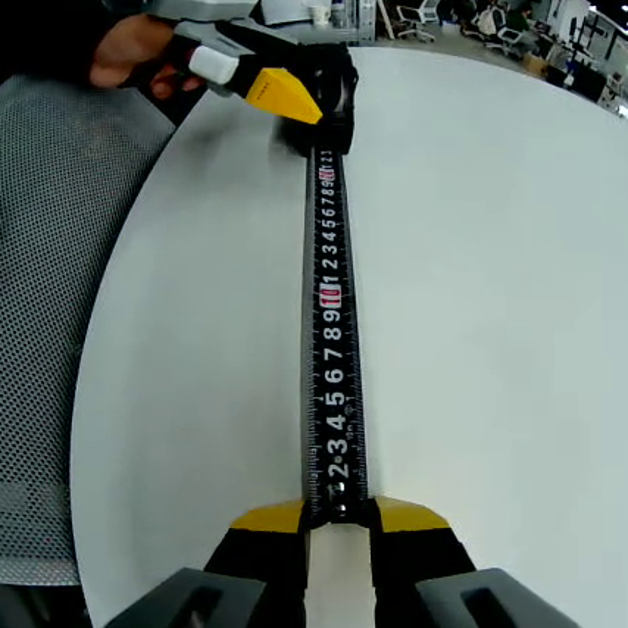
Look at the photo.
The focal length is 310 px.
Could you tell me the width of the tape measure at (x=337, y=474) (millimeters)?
22 mm
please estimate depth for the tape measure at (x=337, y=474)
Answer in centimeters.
11.2 cm
